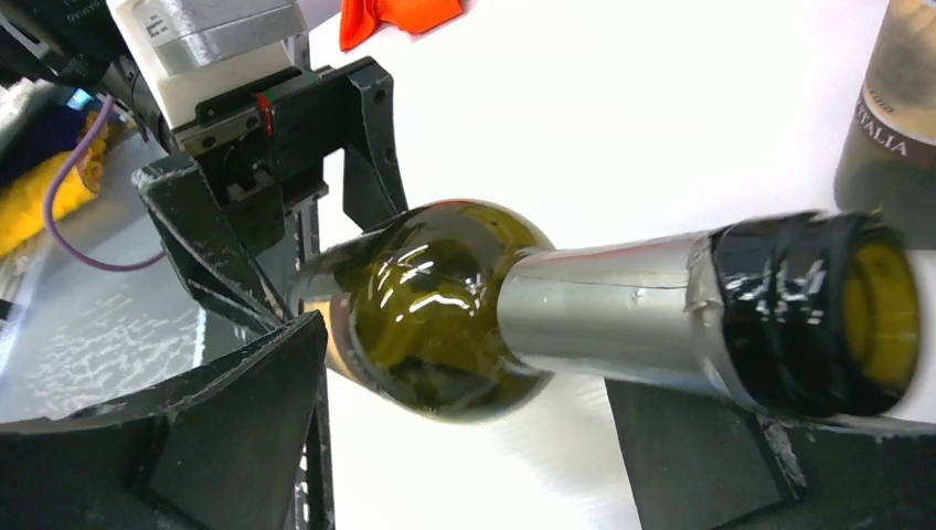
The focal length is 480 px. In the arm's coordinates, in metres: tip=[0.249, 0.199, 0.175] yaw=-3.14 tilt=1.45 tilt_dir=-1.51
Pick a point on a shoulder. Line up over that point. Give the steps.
Shoulder: at (442, 299)
Where the gripper would land: (460, 320)
Error right in the image ≈ 0.005 m, after correcting for the viewing angle (in raw pixels, the point is left of the landing spot)
Error up in the image ≈ -0.005 m, after correcting for the viewing angle (in raw pixels, the point is above the landing spot)
Image right, in the arm's axes = (cos(yaw), sin(yaw)) = (cos(-3.14), sin(-3.14)) = (-1.000, -0.002)
Image up, in the arm's axes = (-sin(yaw), cos(yaw)) = (0.002, -1.000)
Move = error right * image right + error up * image up = 0.005 * (-1.000, -0.002) + (-0.005) * (0.002, -1.000) = (-0.005, 0.005) m
Goal = tip + move = (0.249, 0.199) + (-0.005, 0.005) = (0.244, 0.204) m
Length of the move = sqrt((-0.005)^2 + 0.005^2) = 0.007 m
Lined up before the move (within 0.02 m)? 0.007 < 0.02, so yes
